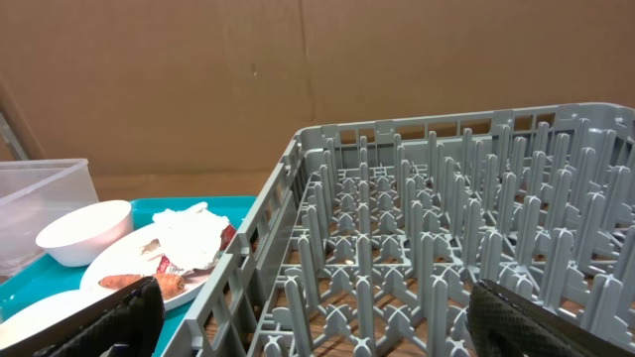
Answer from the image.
**Give the lateral move that would center the gripper on the pale plate near <120, 261>. Report lengths in millimeters.**
left by 264

**Project the fingertip-to-pale plate near <120, 261> vector onto the approach axis: how long is it? Report lengths in millimeters.**
271

